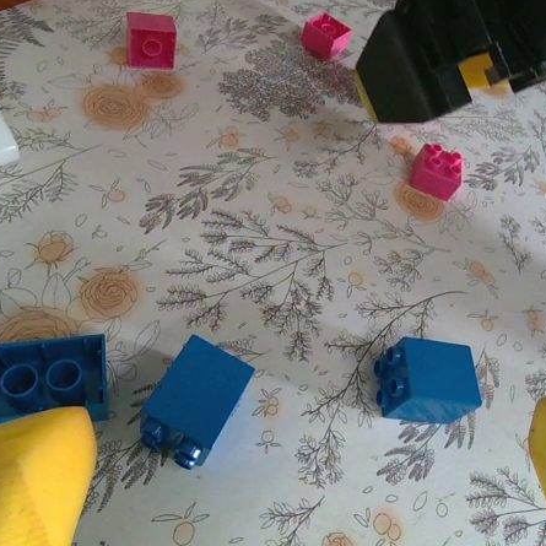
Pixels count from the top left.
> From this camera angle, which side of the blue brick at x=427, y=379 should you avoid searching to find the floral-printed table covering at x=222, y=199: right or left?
Right.
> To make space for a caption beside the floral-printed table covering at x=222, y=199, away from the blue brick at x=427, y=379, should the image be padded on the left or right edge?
Left.
